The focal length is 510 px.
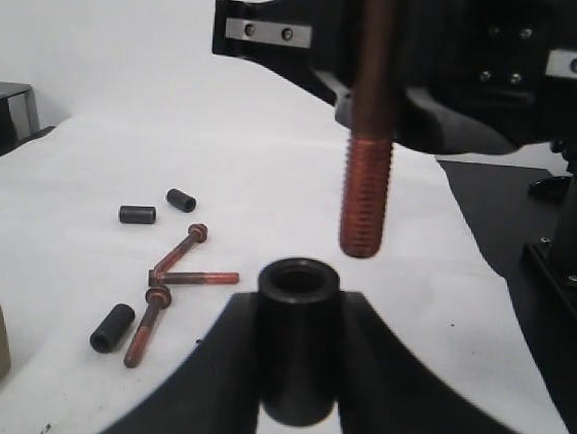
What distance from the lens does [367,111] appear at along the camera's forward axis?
97 mm

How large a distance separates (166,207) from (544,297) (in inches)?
15.25

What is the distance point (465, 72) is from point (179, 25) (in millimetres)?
714

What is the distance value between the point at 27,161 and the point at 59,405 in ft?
1.48

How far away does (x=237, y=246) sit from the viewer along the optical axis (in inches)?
19.59

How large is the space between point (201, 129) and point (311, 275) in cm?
75.4

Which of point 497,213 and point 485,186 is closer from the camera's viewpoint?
point 497,213

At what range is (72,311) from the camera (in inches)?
15.53

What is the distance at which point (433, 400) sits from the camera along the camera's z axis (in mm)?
74

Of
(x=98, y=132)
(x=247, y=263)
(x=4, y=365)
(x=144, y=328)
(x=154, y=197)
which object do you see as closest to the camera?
(x=4, y=365)

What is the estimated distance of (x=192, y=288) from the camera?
42.9 cm

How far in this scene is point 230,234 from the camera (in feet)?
1.70

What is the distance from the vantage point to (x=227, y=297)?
0.42 metres

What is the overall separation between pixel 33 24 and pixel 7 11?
0.04 m

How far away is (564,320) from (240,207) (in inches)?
13.21

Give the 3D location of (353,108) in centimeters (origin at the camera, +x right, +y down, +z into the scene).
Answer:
(1.3, -2.1, 9.9)

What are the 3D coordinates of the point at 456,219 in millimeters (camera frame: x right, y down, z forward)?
(191, 3, 578)

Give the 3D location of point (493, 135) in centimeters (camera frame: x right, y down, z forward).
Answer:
(5.5, -2.2, 13.5)

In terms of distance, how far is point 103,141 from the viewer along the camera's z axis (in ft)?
2.50

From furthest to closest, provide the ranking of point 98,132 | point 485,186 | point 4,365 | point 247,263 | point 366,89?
point 98,132
point 485,186
point 247,263
point 4,365
point 366,89

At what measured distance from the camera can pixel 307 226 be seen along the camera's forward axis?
21.42 inches

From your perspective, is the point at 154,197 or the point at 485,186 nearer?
the point at 154,197
